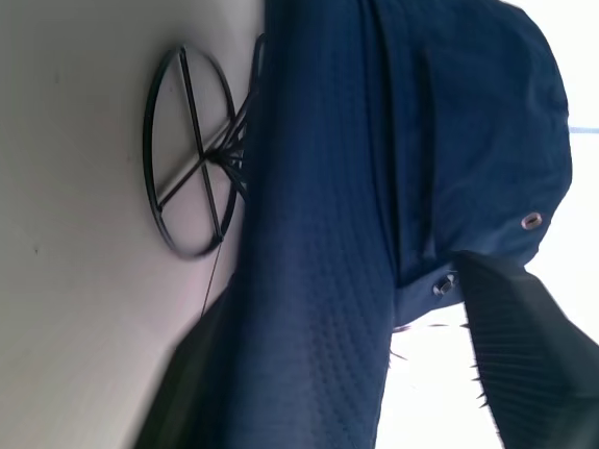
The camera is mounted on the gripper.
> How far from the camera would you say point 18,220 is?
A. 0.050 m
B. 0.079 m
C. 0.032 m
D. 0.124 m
D. 0.124 m
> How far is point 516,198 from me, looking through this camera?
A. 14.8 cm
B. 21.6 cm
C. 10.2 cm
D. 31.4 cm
A. 14.8 cm
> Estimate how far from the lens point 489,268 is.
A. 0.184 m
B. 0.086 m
B. 0.086 m
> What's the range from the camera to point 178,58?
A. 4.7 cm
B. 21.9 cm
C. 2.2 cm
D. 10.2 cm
B. 21.9 cm
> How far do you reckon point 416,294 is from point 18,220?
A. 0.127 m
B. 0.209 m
A. 0.127 m
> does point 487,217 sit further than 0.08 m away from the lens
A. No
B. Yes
B. Yes
